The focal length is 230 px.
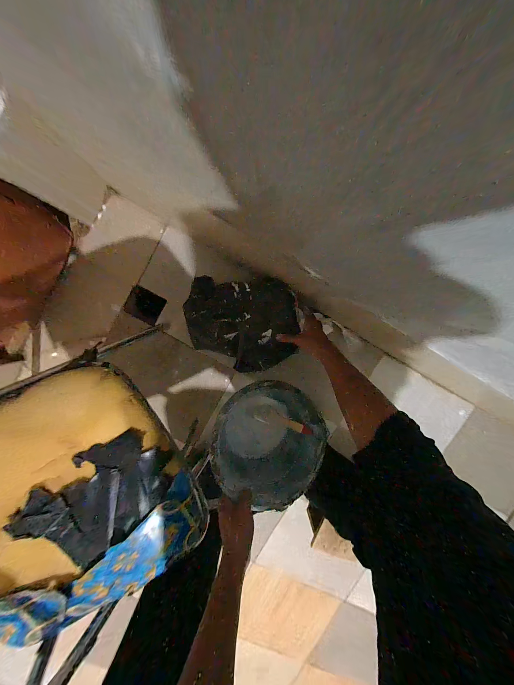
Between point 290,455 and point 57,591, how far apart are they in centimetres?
45.5

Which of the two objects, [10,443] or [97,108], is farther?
[97,108]

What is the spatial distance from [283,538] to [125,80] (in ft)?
5.405

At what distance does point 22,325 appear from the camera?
0.675 meters

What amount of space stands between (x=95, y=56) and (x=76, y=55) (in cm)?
4.2

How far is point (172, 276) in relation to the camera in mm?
721

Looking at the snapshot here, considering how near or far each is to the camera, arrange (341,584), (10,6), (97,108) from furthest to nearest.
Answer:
(341,584) > (97,108) > (10,6)

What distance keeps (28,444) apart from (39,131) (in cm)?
61.8

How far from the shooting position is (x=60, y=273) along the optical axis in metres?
0.676

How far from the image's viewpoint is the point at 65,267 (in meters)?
0.681

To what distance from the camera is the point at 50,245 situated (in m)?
0.624

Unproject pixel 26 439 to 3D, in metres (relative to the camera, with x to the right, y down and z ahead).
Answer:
(-0.443, 0.187, 0.452)

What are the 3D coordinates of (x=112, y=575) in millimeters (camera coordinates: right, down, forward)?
(-231, 373, 375)

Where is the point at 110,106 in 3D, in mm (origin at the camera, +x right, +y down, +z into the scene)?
(-344, -556, 554)

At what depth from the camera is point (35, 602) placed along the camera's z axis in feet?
1.210

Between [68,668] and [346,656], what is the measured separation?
1298 millimetres

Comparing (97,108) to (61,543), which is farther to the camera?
(97,108)

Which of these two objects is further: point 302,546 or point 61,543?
point 302,546

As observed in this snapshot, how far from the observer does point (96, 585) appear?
37.3cm

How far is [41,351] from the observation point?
2.403ft

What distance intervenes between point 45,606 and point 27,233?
742 millimetres

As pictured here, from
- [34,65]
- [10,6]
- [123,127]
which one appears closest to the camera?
[10,6]

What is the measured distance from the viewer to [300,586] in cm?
101.5
